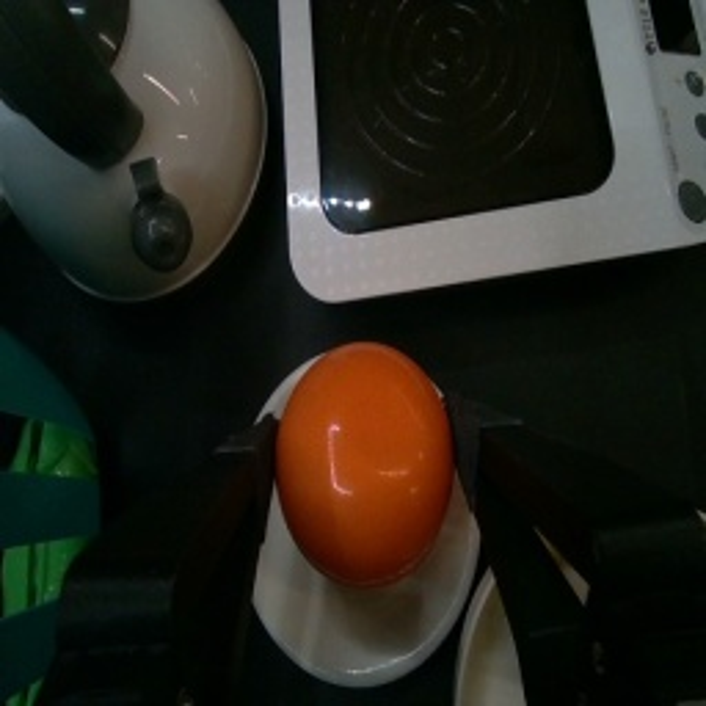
[INFO] range to the surface at (472,536) (meters): 0.166
[INFO] the surface at (133,641) distance from lens (meters): 0.069
[INFO] real distance the surface at (133,641) to the surface at (539,632) (meters): 0.086
